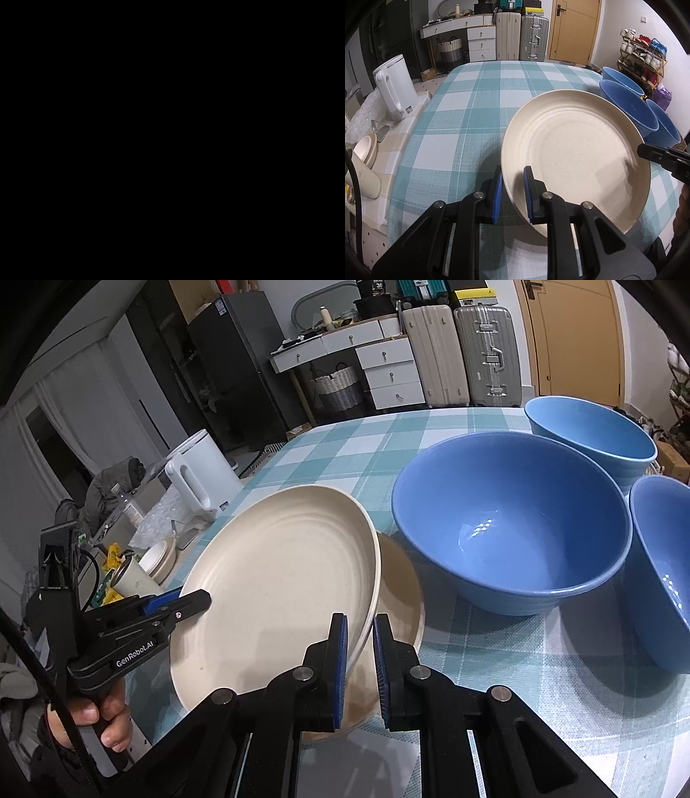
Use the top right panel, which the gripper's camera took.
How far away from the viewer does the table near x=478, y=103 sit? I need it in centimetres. 34.3 cm
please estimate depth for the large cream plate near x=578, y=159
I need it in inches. 6.7 in
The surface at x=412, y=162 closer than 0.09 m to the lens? no
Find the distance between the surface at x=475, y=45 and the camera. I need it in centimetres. 167.8 cm
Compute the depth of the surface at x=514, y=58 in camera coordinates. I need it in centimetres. 193.6 cm
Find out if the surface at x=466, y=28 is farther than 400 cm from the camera no
